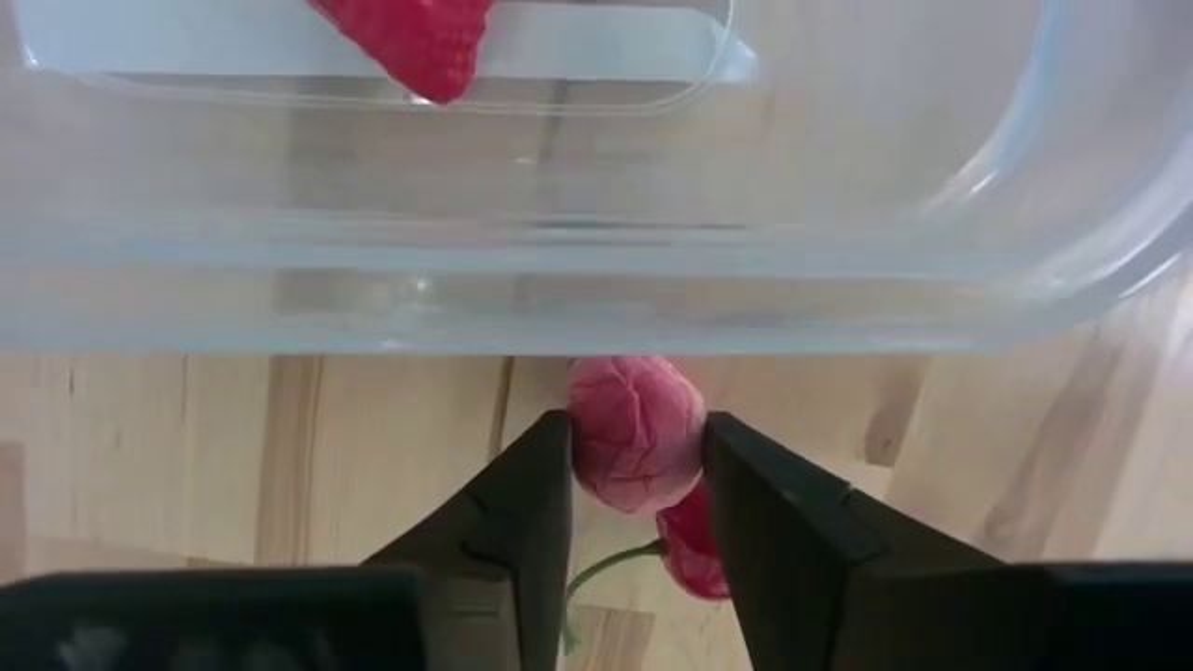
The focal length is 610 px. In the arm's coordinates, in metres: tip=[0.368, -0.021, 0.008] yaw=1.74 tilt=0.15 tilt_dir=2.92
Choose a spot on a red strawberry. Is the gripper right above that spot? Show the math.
Red strawberry: at (416, 36)
Going straight down, the gripper lands at: (652, 436)
Gap right in the image: about -0.036 m
Gap up in the image: about 0.064 m
Image right, in the arm's axes = (cos(yaw), sin(yaw)) = (cos(1.74), sin(1.74)) = (-0.168, 0.986)
Image up, in the arm's axes = (-sin(yaw), cos(yaw)) = (-0.986, -0.168)
Move = gap right * image right + gap up * image up = -0.036 * (-0.168, 0.986) + 0.064 * (-0.986, -0.168) = (-0.057, -0.046) m
New position = tip + move = (0.368, -0.021) + (-0.057, -0.046) = (0.311, -0.067) m
Length of the move = sqrt((-0.057)^2 + (-0.046)^2) = 0.073 m
Lined up (within 0.02 m)? 0.073 >= 0.02, so no
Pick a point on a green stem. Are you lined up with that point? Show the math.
Green stem: at (586, 575)
Going straight down, the gripper lands at: (652, 436)
Gap right in the image: about -0.011 m
Gap up in the image: about -0.038 m
Image right, in the arm's axes = (cos(yaw), sin(yaw)) = (cos(1.74), sin(1.74)) = (-0.168, 0.986)
Image up, in the arm's axes = (-sin(yaw), cos(yaw)) = (-0.986, -0.168)
Move = gap right * image right + gap up * image up = -0.011 * (-0.168, 0.986) + (-0.038) * (-0.986, -0.168) = (0.039, -0.004) m
New position = tip + move = (0.368, -0.021) + (0.039, -0.004) = (0.407, -0.025) m
Length of the move = sqrt(0.039^2 + (-0.004)^2) = 0.039 m
Lined up (within 0.02 m)? 0.039 >= 0.02, so no
